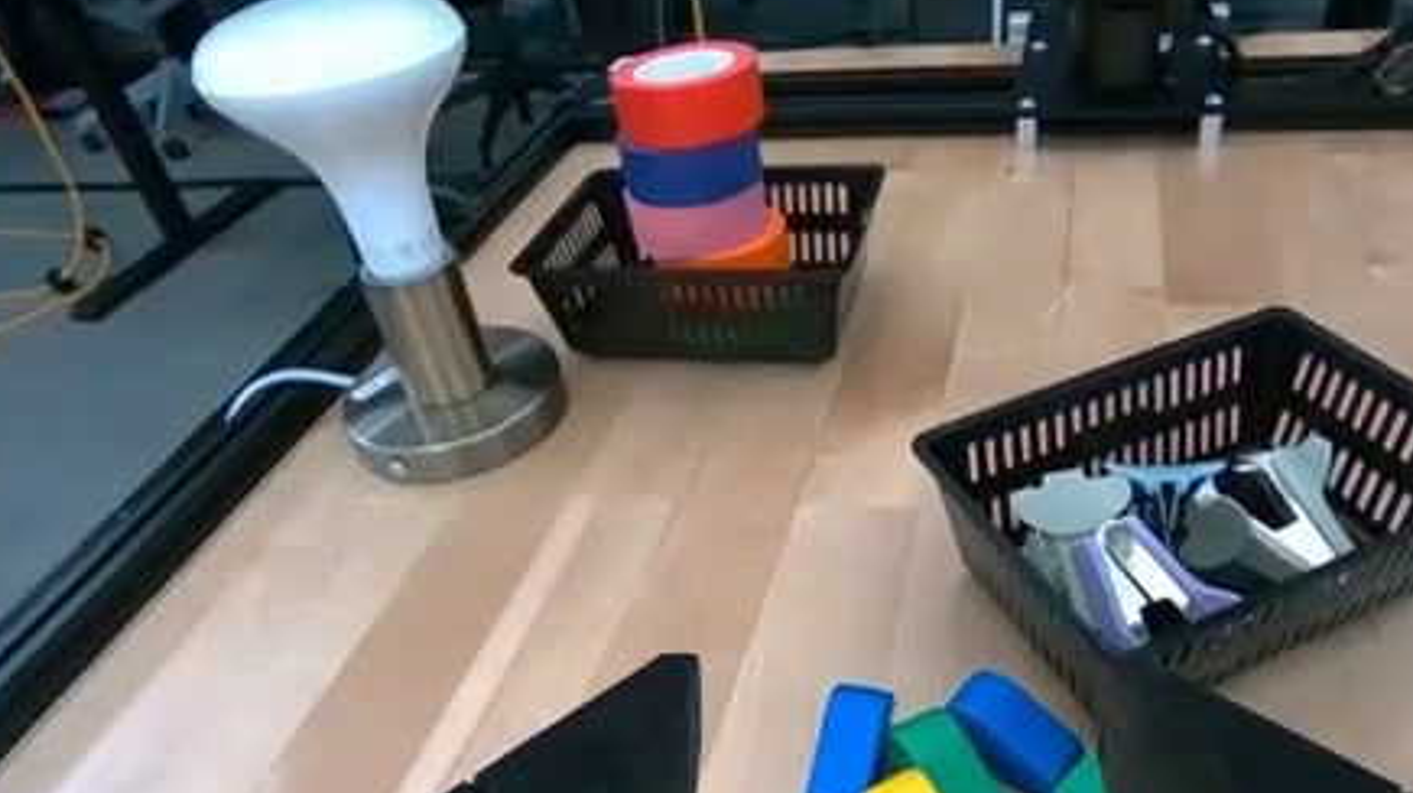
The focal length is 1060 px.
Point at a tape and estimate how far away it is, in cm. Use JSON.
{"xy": [683, 89], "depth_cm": 42.0}
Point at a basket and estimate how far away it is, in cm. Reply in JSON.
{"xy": [1255, 381], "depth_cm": 39.3}
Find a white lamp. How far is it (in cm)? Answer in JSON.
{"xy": [329, 63], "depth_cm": 35.5}
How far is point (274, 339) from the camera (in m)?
2.410
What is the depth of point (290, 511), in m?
0.441
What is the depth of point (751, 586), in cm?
37.8
